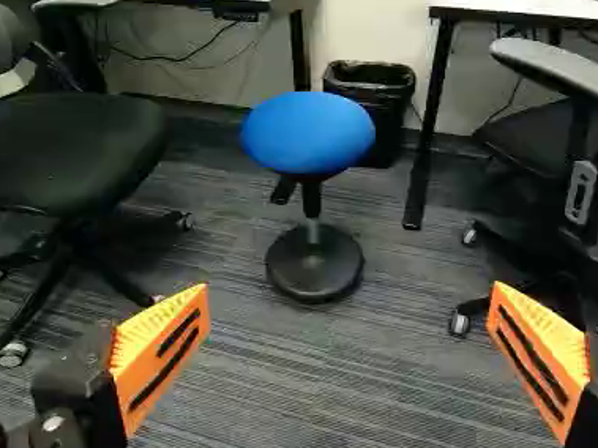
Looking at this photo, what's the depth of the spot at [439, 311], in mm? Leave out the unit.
1133
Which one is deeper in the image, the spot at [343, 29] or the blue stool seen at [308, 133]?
spot at [343, 29]
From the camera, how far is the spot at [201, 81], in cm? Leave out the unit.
199.1
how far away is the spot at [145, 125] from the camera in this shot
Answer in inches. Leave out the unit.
39.3
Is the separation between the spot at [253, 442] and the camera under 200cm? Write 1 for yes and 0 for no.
1
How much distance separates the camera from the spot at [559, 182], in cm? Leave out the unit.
70.8
